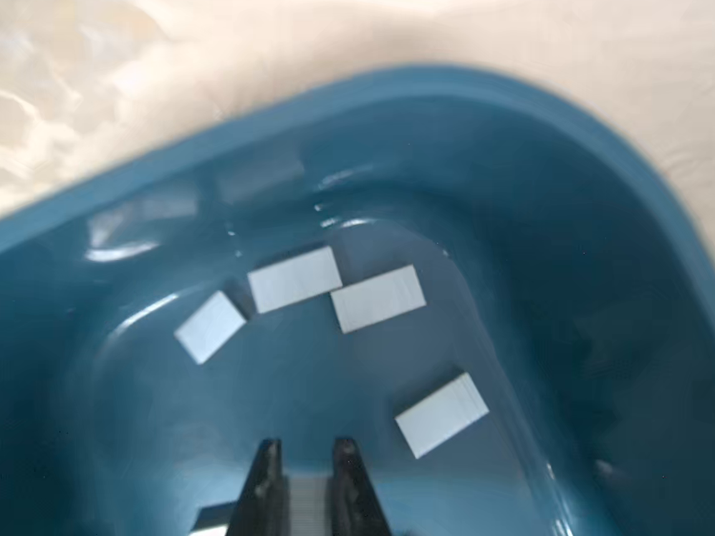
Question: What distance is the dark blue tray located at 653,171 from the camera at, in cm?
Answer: It's 8.0 cm away.

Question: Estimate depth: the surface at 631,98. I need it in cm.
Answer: I'd say 15.2 cm.

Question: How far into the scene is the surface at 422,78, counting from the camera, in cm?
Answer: 7.5 cm.

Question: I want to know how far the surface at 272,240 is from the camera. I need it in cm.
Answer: 12.9 cm from the camera.

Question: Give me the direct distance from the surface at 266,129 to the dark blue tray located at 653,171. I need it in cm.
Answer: 6.9 cm or so.

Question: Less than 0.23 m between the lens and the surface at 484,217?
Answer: yes

